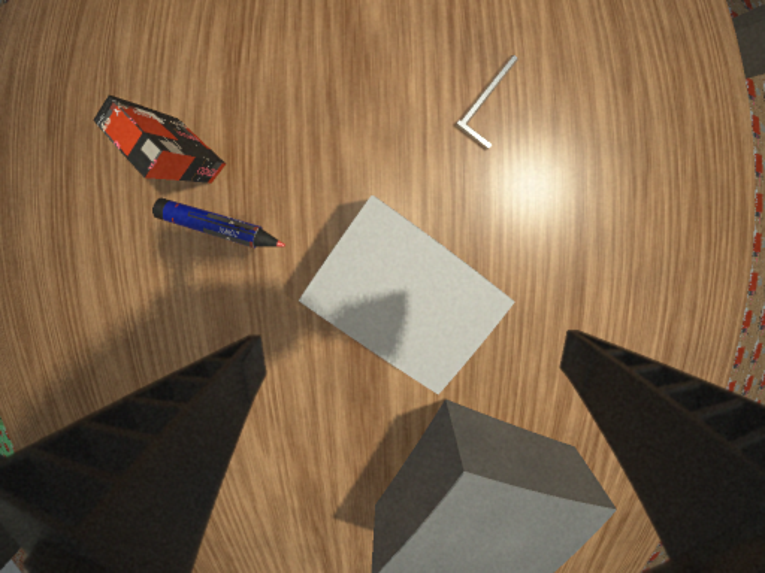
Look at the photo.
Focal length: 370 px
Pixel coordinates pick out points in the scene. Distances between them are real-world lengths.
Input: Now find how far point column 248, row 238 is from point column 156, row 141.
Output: Around 4 inches.
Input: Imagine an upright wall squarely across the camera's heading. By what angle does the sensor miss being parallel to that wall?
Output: Around 78°.
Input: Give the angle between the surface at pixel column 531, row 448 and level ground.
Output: Around 90°.
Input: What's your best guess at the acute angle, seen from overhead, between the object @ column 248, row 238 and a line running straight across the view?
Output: Around 17°.
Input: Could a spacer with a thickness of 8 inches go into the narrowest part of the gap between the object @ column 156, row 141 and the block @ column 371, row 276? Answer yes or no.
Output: No.
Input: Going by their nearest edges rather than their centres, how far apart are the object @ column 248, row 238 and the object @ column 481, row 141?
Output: Around 6 inches.
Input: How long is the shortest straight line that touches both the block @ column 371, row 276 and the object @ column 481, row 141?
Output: Around 3 inches.
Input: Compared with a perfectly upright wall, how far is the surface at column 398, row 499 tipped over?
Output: Around 0°.
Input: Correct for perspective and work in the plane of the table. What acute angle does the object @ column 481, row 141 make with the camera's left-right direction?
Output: Around 54°.
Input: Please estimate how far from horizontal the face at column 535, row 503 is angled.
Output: Around 0°.
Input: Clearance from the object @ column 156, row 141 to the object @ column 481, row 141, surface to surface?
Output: Around 6 inches.
